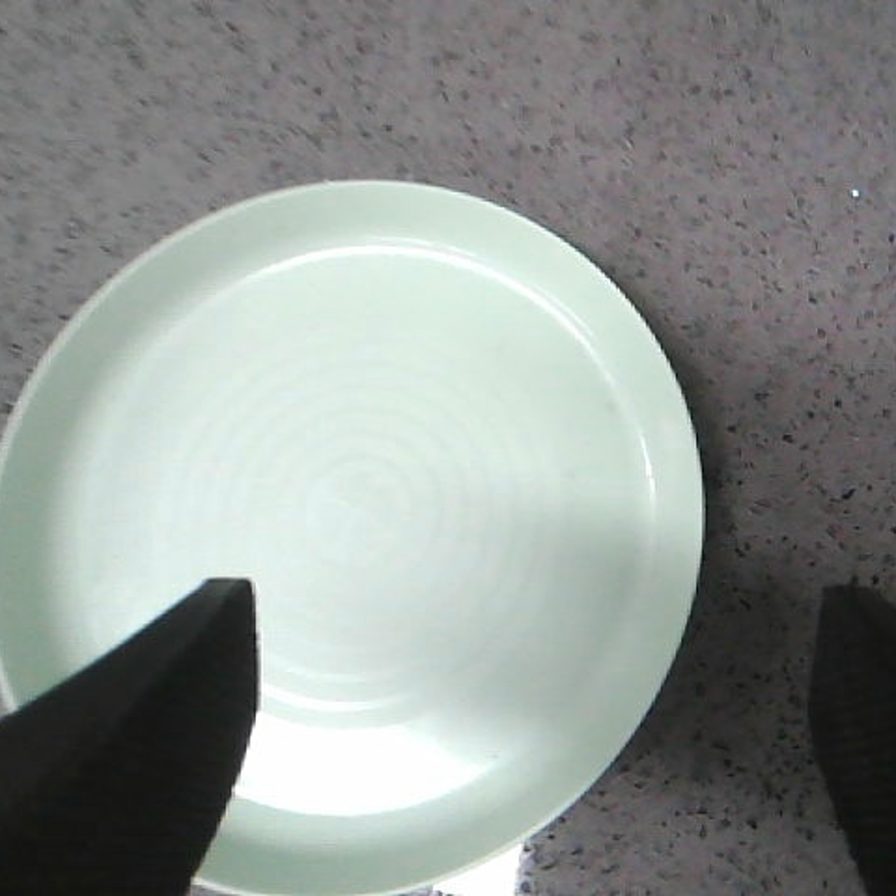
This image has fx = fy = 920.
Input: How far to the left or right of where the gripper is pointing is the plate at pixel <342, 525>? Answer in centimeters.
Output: 5.7 centimeters to the left
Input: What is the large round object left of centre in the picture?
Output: A pale green plate
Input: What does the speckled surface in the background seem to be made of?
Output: It looks like speckled stone or a stone-like composite.
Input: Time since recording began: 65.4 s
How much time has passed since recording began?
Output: 65.4 seconds have passed since recording began.
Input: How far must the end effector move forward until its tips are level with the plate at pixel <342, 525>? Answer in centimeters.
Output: 13.3 centimeters
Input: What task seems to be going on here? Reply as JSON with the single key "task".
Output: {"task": "positioning the gripper over the plate, perhaps to pick it up or after putting it down"}
